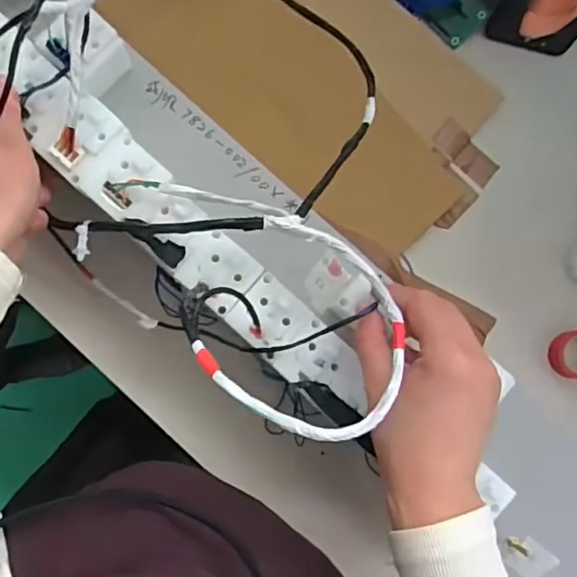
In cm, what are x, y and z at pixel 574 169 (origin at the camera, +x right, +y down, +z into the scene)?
(26.2, -10.9, 57.8)

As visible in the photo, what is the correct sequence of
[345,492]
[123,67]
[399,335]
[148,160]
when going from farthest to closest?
[345,492] > [123,67] > [148,160] > [399,335]

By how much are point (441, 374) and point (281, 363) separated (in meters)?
0.12

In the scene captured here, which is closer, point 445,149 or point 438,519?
point 438,519

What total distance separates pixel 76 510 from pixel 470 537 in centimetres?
24.1

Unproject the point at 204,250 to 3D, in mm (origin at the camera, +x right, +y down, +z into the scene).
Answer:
(-59, -26, 411)

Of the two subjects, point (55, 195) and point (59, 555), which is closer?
point (59, 555)

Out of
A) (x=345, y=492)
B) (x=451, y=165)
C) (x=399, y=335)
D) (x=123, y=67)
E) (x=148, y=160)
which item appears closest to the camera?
(x=399, y=335)

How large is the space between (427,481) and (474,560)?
51 millimetres

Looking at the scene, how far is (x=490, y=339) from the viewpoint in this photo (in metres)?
0.54

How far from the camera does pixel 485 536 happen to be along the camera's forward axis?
1.135ft

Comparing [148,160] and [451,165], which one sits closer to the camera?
[148,160]

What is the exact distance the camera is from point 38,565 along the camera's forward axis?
342 mm

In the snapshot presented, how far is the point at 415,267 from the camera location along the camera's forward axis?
1.767 ft

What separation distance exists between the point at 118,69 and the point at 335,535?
413 millimetres

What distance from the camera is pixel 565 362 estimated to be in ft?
1.78

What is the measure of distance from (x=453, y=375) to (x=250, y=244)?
193 millimetres

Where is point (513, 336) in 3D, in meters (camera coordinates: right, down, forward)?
(0.197, 0.044, 0.543)

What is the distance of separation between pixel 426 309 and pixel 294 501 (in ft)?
0.81

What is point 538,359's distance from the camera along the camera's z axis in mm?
539

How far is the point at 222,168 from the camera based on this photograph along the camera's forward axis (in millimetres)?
459

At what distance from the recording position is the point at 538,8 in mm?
538

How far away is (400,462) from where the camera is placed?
343mm
